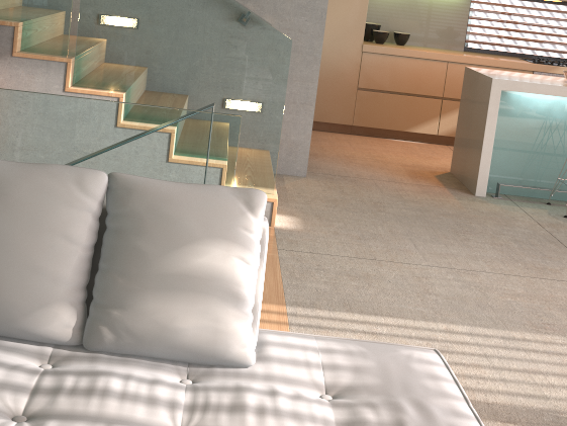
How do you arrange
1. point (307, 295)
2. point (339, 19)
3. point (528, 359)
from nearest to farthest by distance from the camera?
point (528, 359) → point (307, 295) → point (339, 19)

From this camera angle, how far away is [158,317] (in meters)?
2.52

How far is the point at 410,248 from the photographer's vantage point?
5.34 m

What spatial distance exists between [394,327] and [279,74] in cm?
179

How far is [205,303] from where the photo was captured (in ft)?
8.29

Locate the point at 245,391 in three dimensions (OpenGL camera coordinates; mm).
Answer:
(-103, -457, -2434)

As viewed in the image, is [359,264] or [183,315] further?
[359,264]

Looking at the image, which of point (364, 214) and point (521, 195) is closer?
point (364, 214)

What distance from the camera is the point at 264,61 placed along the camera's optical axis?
521 cm

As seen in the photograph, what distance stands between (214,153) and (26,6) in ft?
8.05

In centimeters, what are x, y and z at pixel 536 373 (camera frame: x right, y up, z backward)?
(103, -64, -386)

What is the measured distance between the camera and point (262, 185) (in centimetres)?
541

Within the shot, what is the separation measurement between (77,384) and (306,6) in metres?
4.58

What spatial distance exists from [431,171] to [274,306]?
3.70 m

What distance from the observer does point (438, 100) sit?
874cm

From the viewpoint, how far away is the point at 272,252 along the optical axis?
16.2 ft

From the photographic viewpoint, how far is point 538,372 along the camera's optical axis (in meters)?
3.87

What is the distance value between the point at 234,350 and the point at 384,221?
11.1 ft

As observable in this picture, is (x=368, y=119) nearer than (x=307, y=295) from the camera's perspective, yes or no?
No

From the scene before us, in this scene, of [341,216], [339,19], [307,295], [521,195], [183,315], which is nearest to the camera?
[183,315]

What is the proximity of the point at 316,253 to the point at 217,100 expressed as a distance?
107 centimetres

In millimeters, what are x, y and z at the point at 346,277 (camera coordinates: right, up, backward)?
(316, -321, -4685)

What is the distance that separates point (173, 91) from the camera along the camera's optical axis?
523cm
